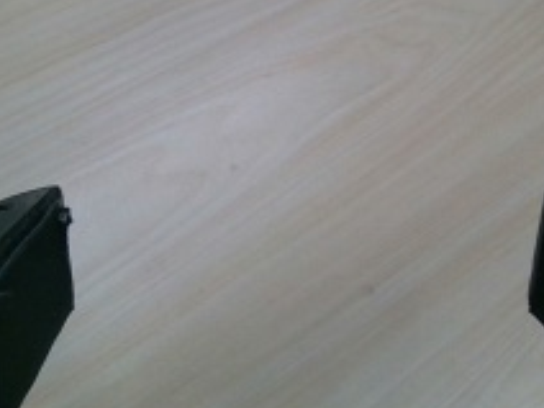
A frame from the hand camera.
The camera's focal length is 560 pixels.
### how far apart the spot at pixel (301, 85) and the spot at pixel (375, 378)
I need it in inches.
Around 5.6 inches

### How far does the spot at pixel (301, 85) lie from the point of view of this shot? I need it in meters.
Around 0.277 meters

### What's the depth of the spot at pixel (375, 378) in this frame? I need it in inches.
Around 10.2 inches

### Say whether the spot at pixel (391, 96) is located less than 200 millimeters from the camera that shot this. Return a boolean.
False

